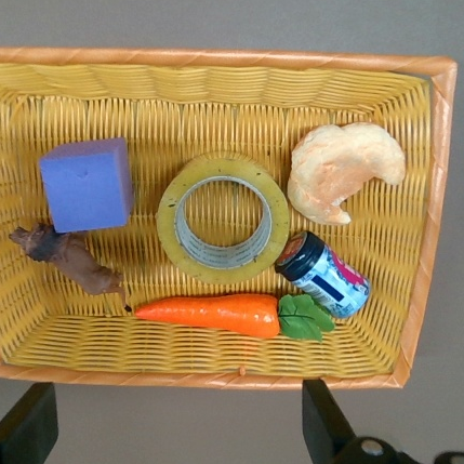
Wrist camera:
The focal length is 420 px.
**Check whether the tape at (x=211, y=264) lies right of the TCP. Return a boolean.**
true

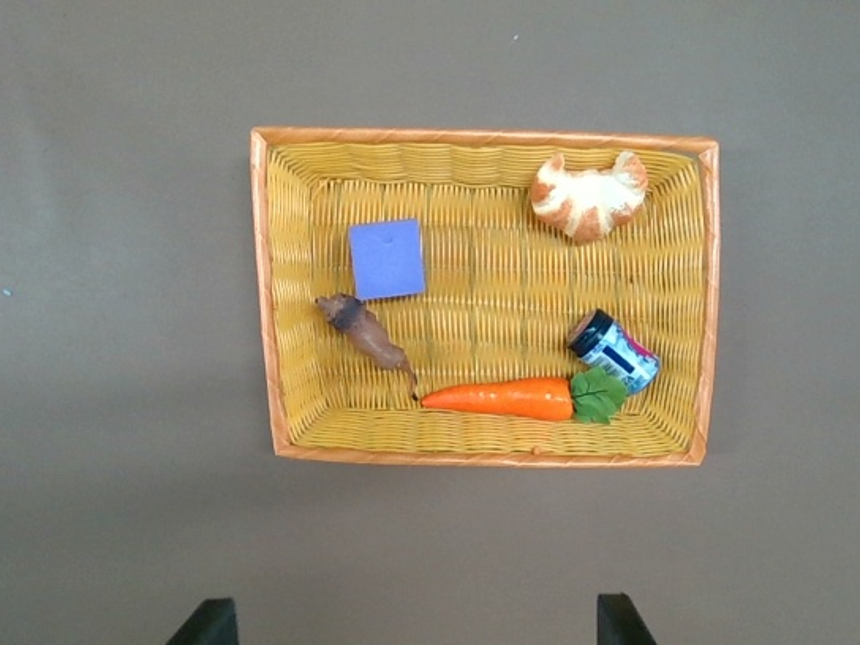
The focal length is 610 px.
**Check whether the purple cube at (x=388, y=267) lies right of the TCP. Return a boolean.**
false

